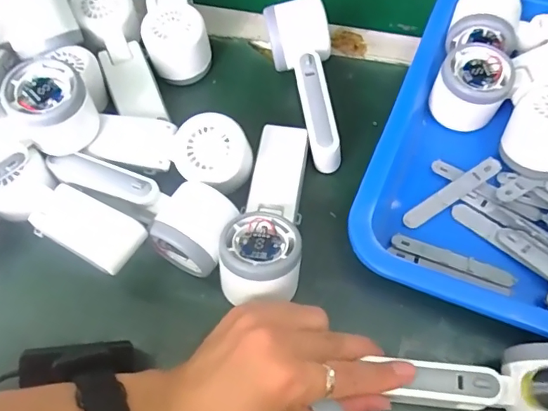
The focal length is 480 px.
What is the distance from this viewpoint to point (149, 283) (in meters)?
0.388

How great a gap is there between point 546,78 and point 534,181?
0.296 ft

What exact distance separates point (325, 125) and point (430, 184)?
10.5 centimetres

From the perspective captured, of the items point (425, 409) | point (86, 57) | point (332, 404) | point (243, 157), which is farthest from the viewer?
point (86, 57)

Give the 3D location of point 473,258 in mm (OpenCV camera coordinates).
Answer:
(157, 42, 378)

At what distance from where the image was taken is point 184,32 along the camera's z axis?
0.447 metres

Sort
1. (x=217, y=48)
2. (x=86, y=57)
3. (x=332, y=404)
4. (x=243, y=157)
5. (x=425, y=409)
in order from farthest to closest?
(x=217, y=48), (x=86, y=57), (x=243, y=157), (x=425, y=409), (x=332, y=404)

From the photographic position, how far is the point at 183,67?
18.03 inches

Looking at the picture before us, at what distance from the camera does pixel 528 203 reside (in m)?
0.395

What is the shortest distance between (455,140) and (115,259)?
30.6cm

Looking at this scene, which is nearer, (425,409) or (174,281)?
(425,409)

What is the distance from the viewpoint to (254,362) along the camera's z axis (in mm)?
270

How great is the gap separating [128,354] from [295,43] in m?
0.298

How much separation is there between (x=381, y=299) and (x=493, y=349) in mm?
85

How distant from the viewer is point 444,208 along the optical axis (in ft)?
1.305

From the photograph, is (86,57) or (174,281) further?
(86,57)

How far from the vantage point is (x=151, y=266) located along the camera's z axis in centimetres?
38.9

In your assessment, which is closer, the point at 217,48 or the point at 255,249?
the point at 255,249

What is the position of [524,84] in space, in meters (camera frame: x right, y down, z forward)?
(0.215, -0.103, 0.418)

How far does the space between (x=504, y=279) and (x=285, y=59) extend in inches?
10.44

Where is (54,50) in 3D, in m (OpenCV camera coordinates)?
(-0.193, -0.136, 0.430)

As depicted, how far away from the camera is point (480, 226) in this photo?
1.275 ft

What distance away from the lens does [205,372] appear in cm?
28.5
